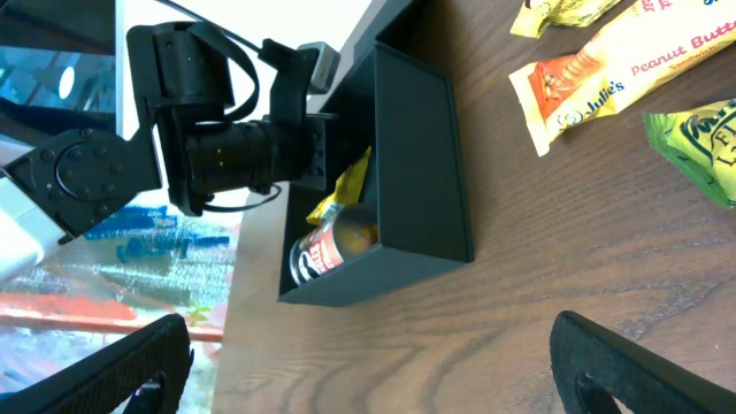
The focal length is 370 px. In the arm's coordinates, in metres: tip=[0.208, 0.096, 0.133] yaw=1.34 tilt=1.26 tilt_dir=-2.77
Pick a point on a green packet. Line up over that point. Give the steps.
Green packet: pixel (691, 136)
Going straight down, the gripper lands at: (660, 364)
Error right in the picture ≈ 0.051 m
Error up in the picture ≈ 0.077 m
Picture right, in the arm's axes = (cos(yaw), sin(yaw)) = (cos(1.34), sin(1.34)) = (0.229, 0.973)
Picture up, in the arm's axes = (-sin(yaw), cos(yaw)) = (-0.973, 0.229)
Move = error right × picture right + error up × picture up = 0.051 × (0.229, 0.973) + 0.077 × (-0.973, 0.229) = (-0.063, 0.067) m
Goal = tip + move = (0.208, 0.096) + (-0.063, 0.067) = (0.145, 0.163) m
Distance to move = √((-0.063)² + 0.067²) = 0.092 m
Lined up before moving (within 0.02 m)? 0.092 ≥ 0.02, so no
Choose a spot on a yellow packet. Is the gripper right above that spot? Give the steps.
Yellow packet: pixel (662, 36)
Going straight down, the gripper lands at: (660, 364)
Error right in the picture ≈ 0.054 m
Error up in the picture ≈ 0.138 m
Picture right, in the arm's axes = (cos(yaw), sin(yaw)) = (cos(1.34), sin(1.34)) = (0.229, 0.973)
Picture up, in the arm's axes = (-sin(yaw), cos(yaw)) = (-0.973, 0.229)
Move = error right × picture right + error up × picture up = 0.054 × (0.229, 0.973) + 0.138 × (-0.973, 0.229) = (-0.122, 0.084) m
Goal = tip + move = (0.208, 0.096) + (-0.122, 0.084) = (0.086, 0.180) m
Distance to move = √((-0.122)² + 0.084²) = 0.148 m
Lined up (within 0.02 m)? 0.148 ≥ 0.02, so no
